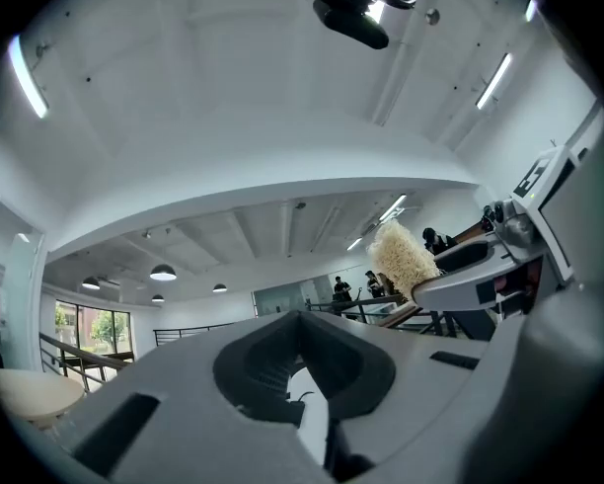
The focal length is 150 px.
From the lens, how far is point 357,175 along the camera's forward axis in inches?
45.84

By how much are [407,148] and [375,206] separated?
2234mm

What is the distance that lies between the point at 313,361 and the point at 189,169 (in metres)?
1.41

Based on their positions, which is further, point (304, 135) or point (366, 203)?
point (366, 203)

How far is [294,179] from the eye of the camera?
1.03m

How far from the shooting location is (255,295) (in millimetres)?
4558

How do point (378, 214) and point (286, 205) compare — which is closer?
point (286, 205)

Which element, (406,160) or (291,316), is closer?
(291,316)

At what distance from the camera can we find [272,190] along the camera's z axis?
1.01 meters

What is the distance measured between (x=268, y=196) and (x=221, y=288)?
3.76 m

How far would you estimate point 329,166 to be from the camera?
3.758 ft

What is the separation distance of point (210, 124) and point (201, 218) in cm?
193.2

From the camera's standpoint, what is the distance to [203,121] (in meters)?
1.16

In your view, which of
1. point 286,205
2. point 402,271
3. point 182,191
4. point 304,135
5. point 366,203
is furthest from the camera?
point 366,203

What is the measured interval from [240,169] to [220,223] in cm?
229.3

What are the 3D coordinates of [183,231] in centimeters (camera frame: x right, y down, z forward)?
(-244.7, -20.3, 257.3)

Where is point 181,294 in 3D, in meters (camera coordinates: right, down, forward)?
(-3.817, 1.705, 3.806)

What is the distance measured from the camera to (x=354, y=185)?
1195mm

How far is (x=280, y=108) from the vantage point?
140.5cm

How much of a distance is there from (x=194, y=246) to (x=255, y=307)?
2572 mm

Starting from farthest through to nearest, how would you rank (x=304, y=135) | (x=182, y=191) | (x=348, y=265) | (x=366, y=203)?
(x=348, y=265), (x=366, y=203), (x=304, y=135), (x=182, y=191)

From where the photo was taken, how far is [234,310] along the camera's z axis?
4.09m

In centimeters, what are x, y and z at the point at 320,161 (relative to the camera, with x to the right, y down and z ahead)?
(15.5, -67.4, 115.2)
